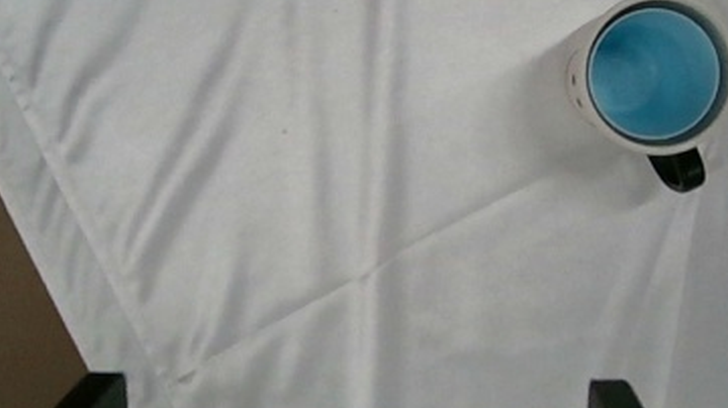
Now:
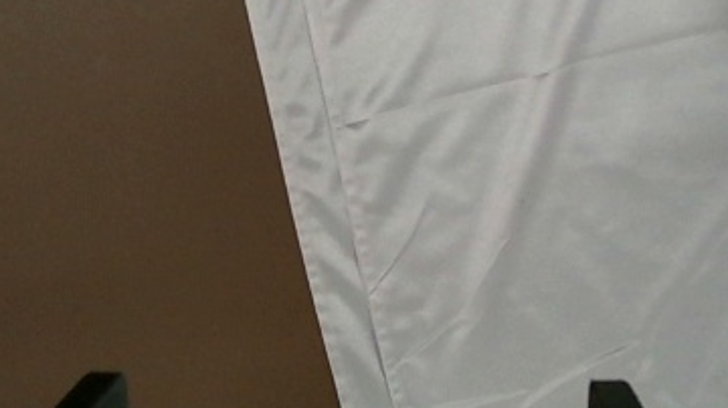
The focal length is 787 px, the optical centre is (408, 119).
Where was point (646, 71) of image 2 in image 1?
[473, 244]
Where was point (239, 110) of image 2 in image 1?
[65, 391]
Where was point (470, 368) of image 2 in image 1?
out of view
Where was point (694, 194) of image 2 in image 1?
[566, 359]
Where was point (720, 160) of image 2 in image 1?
[582, 315]
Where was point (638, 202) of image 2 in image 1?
[508, 383]
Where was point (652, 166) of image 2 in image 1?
[511, 341]
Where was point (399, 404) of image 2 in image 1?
out of view
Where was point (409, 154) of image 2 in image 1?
[251, 393]
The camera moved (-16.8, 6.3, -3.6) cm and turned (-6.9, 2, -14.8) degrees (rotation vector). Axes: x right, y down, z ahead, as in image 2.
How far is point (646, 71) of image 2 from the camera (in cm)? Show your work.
Same point in image 1: (473, 244)
Lens distortion: small
Without the rotation = (473, 244) rotated by (6.9, -2, 14.8) degrees = (424, 158)
Parallax in x = 424 - 646 = -222 px
Pixels from centre = 424 - 408 = 16 px
Depth = (focal length * move right - pixels from centre * move ahead) / parallax = (787 * (-16.8) - 16 * (-3.6)) / (-222) = (-13221.6 - (-57.6)) / (-222) = -13164 / (-222) = 59.3 cm
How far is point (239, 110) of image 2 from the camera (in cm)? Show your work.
Same point in image 1: (65, 391)
Lens distortion: small
Without the rotation = (65, 391) rotated by (6.9, -2, 14.8) degrees = (-4, 196)
Parallax in x = -4 - 239 = -243 px
Pixels from centre = -4 - 408 = -412 px
Depth = (focal length * move right - pixels from centre * move ahead) / parallax = (787 * (-16.8) - (-412) * (-3.6)) / (-243) = (-13221.6 - 1483.2) / (-243) = -14704.8 / (-243) = 60.5 cm
